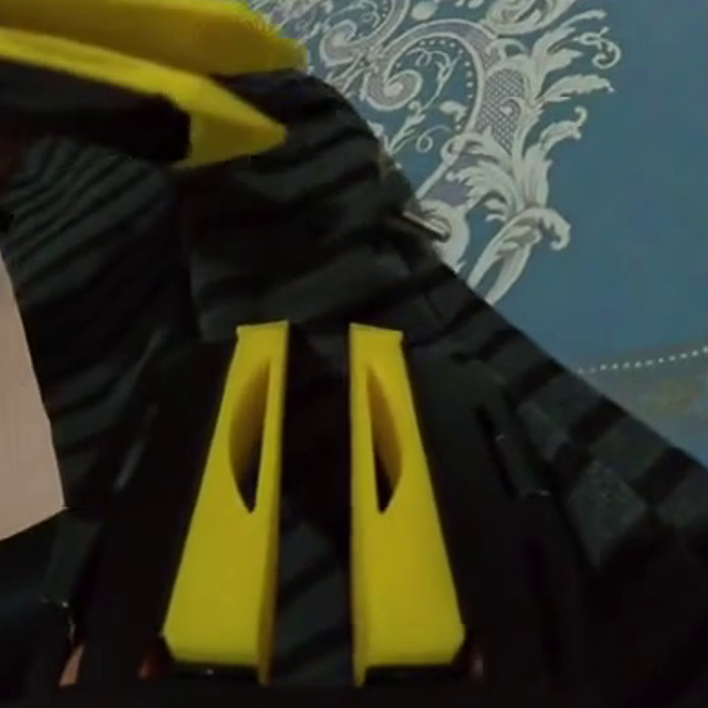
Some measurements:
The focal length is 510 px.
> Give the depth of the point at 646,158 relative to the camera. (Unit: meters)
0.218 m
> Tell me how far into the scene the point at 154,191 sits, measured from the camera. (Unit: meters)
0.320 m
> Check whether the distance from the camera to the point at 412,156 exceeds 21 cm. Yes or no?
Yes
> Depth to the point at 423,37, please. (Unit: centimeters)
30.6 cm
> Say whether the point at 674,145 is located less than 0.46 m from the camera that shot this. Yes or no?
Yes
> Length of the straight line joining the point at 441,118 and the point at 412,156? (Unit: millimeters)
30 mm
